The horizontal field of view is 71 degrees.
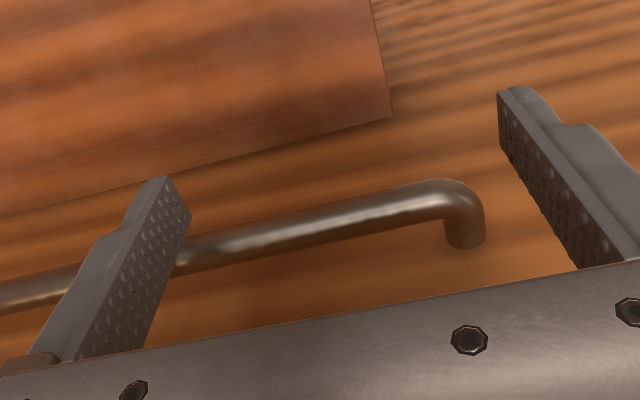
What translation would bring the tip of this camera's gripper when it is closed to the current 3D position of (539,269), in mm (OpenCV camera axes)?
(83, 41, 24)

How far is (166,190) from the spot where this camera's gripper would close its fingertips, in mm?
57

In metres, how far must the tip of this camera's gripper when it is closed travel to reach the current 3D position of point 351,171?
0.12

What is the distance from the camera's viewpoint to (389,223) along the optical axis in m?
0.17

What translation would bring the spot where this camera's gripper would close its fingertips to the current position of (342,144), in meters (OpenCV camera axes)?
(0.012, -0.023, 0.148)

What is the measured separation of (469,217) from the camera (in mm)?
167

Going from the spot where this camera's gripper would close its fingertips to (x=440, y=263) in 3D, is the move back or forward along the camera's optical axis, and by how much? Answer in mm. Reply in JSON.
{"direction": "forward", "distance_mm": 40}

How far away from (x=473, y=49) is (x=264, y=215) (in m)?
0.23

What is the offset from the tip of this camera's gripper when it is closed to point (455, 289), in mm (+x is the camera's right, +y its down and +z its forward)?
(51, 50, 27)

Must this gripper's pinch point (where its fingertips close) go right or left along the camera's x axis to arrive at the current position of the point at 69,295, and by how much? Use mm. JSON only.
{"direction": "left", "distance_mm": 68}

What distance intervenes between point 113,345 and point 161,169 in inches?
9.57

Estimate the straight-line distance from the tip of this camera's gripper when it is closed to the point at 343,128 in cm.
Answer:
17.0

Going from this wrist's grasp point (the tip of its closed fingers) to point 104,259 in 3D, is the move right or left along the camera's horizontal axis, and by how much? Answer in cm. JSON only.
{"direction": "left", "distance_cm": 6.3}

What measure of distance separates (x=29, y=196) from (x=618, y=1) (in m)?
0.49

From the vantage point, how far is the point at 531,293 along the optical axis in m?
0.06

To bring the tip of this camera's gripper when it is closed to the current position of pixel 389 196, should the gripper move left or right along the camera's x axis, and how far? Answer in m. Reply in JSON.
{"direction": "right", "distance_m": 0.023}

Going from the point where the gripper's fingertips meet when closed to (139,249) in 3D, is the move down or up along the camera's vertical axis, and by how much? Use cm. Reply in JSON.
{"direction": "down", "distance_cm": 2.8}

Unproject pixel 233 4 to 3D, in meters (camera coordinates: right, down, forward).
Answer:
(-0.052, -0.117, 0.271)

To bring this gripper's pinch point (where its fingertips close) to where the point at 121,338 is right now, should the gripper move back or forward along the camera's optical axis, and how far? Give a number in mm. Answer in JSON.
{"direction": "back", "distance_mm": 39}

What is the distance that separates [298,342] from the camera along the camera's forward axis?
0.07 metres
